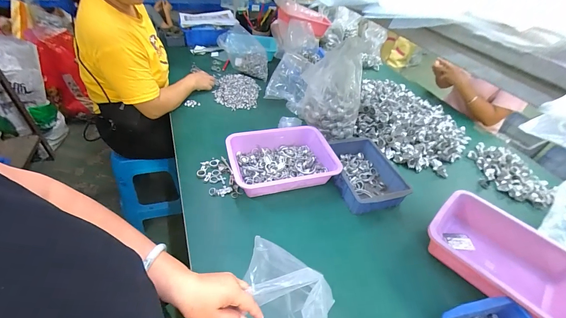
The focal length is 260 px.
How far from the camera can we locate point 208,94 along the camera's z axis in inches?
41.26

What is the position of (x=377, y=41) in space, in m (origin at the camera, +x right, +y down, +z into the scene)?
(0.517, -0.642, 1.405)

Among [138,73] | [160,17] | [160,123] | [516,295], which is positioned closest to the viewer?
[516,295]

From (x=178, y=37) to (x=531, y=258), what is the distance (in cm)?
159.4

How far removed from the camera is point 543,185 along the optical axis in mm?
816

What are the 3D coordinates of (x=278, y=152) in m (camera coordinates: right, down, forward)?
(-0.013, -0.021, 0.807)

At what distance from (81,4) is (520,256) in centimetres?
135.2

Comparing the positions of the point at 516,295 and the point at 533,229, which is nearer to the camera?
the point at 516,295

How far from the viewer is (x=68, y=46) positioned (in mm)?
1525

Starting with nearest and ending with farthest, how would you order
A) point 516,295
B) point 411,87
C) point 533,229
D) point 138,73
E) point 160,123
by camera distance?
point 516,295 < point 533,229 < point 138,73 < point 160,123 < point 411,87

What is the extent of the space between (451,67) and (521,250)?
804 mm

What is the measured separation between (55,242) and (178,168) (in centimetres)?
60.4

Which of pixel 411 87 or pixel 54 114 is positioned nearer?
pixel 411 87

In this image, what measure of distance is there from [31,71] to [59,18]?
1.048 metres

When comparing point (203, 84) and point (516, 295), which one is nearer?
point (516, 295)

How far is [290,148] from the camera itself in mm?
820

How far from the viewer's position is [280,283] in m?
0.367

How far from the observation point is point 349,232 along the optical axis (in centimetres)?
65.2

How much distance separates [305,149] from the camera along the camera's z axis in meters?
0.828

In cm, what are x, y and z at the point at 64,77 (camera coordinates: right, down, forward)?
(-139.5, -52.0, 163.9)

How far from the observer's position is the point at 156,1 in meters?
1.987

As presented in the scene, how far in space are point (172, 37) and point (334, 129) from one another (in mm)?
1039

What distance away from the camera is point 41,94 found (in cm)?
140.3
